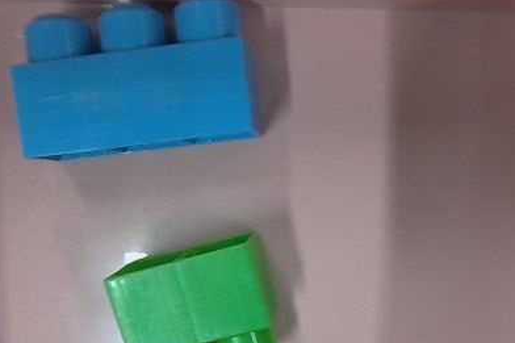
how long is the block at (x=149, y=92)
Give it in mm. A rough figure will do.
96 mm
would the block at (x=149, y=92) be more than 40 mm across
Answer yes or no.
Yes
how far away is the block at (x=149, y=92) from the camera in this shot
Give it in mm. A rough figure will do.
245 mm
